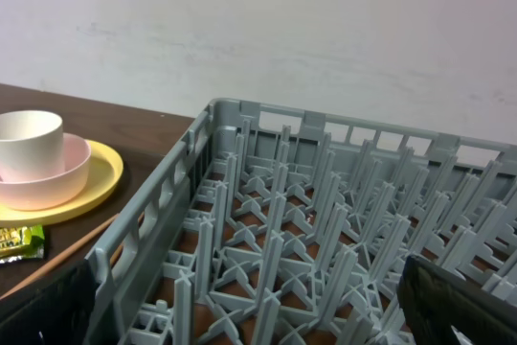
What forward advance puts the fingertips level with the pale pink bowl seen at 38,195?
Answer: 212 mm.
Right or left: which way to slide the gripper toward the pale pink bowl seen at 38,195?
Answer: Left.
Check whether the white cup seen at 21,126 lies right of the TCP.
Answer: No.
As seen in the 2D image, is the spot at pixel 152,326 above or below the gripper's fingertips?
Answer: Below.
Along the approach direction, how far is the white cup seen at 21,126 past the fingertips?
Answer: 257 mm.
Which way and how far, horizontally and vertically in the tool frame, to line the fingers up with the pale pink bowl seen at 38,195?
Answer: 215 mm to the left / 86 mm down.
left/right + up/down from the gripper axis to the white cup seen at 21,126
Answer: 245 mm to the left / 25 mm down.
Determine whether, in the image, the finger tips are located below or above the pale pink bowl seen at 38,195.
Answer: Below.
